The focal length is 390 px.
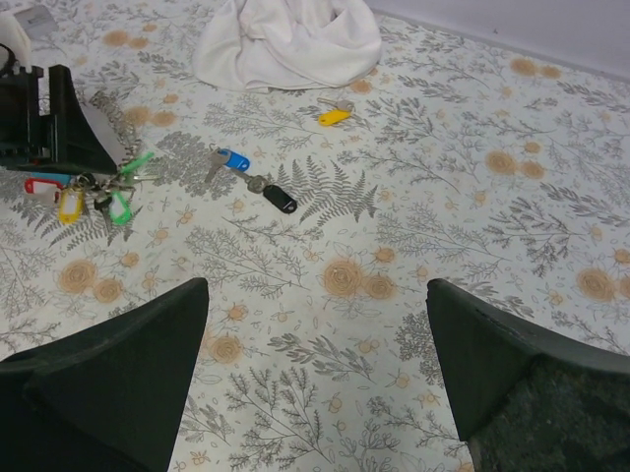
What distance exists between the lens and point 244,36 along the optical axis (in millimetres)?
578

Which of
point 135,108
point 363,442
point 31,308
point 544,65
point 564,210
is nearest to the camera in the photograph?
point 363,442

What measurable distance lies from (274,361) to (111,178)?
30.1 centimetres

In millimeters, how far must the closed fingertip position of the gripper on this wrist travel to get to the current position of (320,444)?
255

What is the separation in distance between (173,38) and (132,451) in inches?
25.83

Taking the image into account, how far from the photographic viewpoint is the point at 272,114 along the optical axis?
1.732ft

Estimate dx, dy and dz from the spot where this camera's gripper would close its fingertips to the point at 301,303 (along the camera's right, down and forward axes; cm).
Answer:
(-1.7, 4.7, 25.6)

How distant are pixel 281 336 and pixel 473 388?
30.1 centimetres

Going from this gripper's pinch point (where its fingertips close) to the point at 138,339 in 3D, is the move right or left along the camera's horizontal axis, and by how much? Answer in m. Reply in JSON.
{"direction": "left", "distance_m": 0.043}

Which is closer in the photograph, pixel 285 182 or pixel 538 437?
pixel 538 437

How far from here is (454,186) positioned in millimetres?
477

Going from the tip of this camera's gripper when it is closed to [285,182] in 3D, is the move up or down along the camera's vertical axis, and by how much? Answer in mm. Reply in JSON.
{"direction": "up", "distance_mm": 90}

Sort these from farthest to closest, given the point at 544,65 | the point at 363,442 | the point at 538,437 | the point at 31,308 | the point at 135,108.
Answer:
the point at 544,65 → the point at 135,108 → the point at 31,308 → the point at 363,442 → the point at 538,437

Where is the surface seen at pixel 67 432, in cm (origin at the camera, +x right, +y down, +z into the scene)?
(-4.5, 3.4, 6.8)

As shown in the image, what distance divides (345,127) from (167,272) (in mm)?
292

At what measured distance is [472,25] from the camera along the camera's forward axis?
622mm

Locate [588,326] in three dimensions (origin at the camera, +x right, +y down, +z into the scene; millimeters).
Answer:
(280, 90, 396)

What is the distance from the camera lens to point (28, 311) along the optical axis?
397 millimetres

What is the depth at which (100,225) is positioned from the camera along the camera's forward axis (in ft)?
1.457

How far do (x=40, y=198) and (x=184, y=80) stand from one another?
0.250 m

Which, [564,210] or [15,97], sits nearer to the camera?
[15,97]

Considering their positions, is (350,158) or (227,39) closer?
(350,158)

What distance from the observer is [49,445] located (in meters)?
0.066

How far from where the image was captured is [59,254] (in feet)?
1.400

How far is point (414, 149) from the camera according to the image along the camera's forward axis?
50.2cm

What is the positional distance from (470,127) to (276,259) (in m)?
0.323

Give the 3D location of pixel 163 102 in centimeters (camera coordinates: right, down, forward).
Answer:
(-21.7, -19.3, 53.6)
